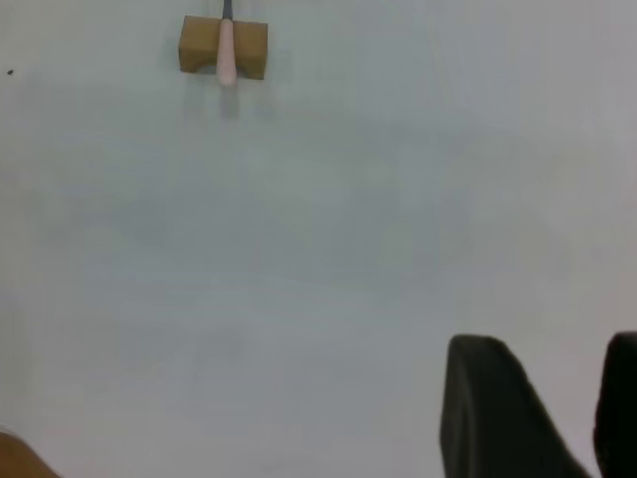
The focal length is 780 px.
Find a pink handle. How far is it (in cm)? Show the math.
Location: (227, 66)
Endpoints: (226, 19), (226, 85)
Size in pixels = 85 - 19 = 66 px
Actual size ≈ 4.0 cm
Depth = focal length * actual size / size in pixels = 780 * 4.0 / 66 = 47.3 cm
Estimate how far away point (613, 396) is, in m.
0.12
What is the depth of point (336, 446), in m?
0.38
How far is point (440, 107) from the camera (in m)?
0.47
